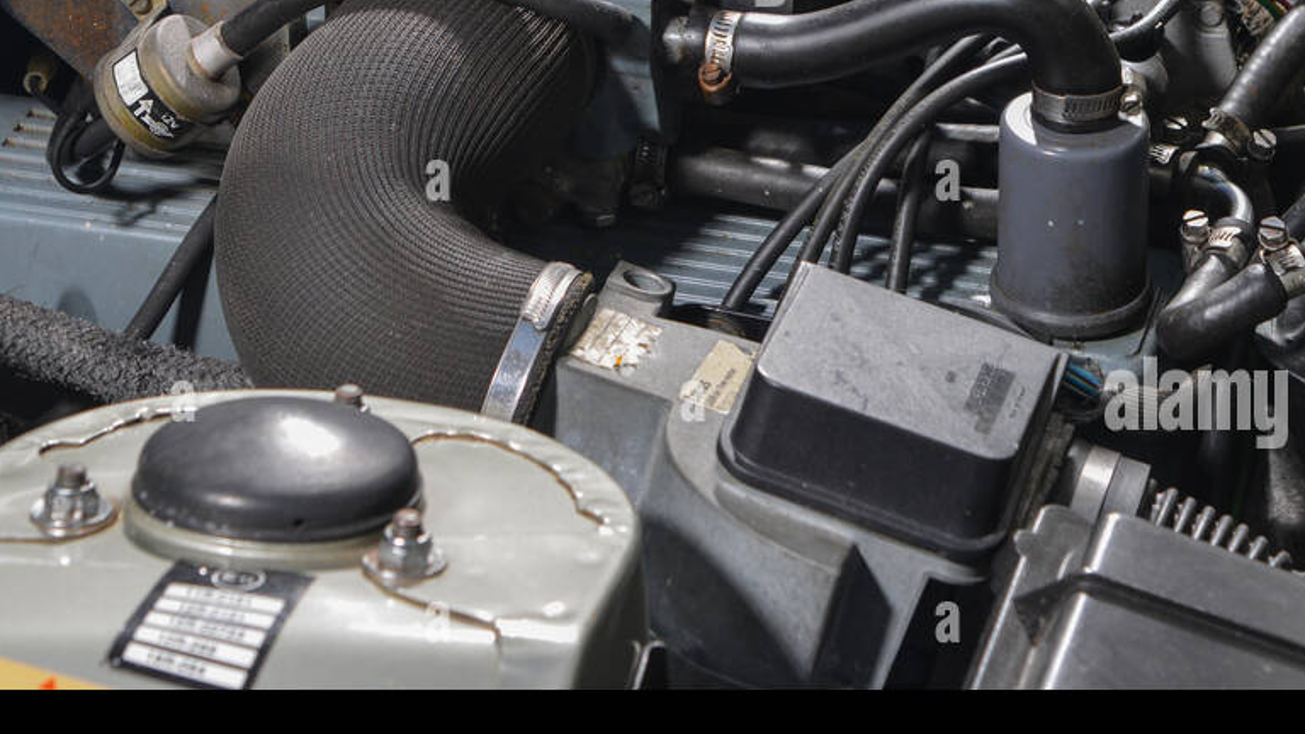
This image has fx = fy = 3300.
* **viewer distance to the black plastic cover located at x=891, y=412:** 0.935 meters
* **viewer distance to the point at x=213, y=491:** 0.838 meters
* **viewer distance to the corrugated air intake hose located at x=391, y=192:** 1.027 meters
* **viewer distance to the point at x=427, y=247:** 1.017 meters
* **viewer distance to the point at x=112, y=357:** 1.076 meters
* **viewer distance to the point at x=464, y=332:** 1.001 meters
